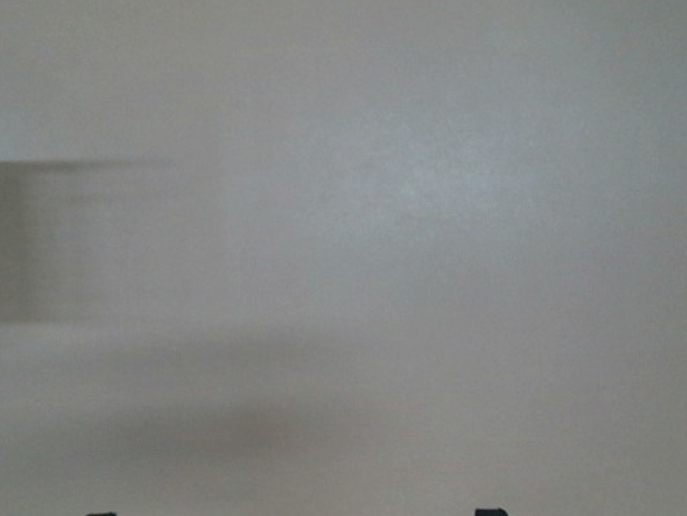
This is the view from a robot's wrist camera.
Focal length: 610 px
From the camera's point of view, is the point at (234, 175) more than 1.1 m away?
1: Yes 2: No
=> 2
Give the depth of the point at (278, 340) relative to the camera.
1: 0.654 m 2: 0.316 m 3: 1.355 m 4: 2.806 m
=> 1
Distance of the point at (391, 84) from camera < 0.4 m?
1: No 2: Yes
=> 1
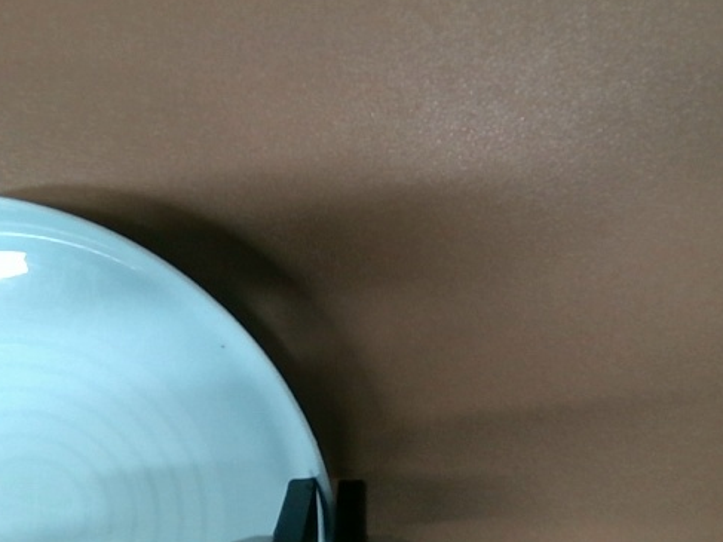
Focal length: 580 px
From the camera's point of view, is the point at (276, 311) more than 0.29 m away?
1: Yes 2: No
=> 2
Give the depth of the point at (403, 468) relative to the camera.
1: 0.093 m 2: 0.285 m 3: 0.163 m 4: 0.053 m
=> 3
Distance of the point at (218, 471) from camera < 0.32 m?
1: Yes 2: No
=> 1
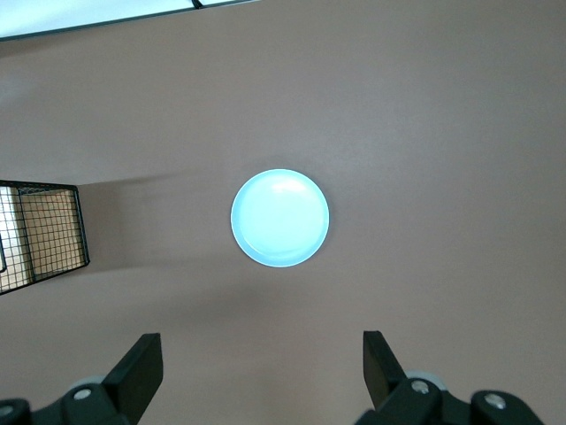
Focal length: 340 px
From the camera's point of view, is the point at (91, 14) more than 0.3 m away?
1: No 2: Yes
=> 2
Give the depth of the point at (519, 95) relative to the camera.
1: 0.643 m 2: 0.302 m
=> 1
Distance of the point at (36, 28) from camera < 0.4 m?
1: No 2: Yes
=> 1
